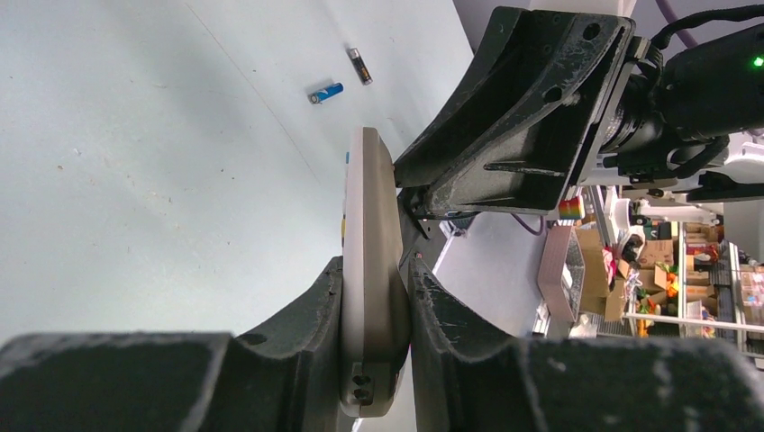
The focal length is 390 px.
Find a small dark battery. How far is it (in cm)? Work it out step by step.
Pixel: (359, 65)
Endpoints: (351, 49), (368, 84)
Apparent size = √((368 - 351)² + (84 - 49)²) = 39 px
Actual size ≈ 4.3 cm
Distance from the camera = focal length · actual size / apparent size = 390 · 4.3 / 39 = 43.0 cm
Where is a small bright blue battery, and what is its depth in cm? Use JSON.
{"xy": [327, 92], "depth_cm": 40.5}
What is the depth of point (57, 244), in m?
0.24
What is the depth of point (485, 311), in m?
0.67
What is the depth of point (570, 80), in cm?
18.3
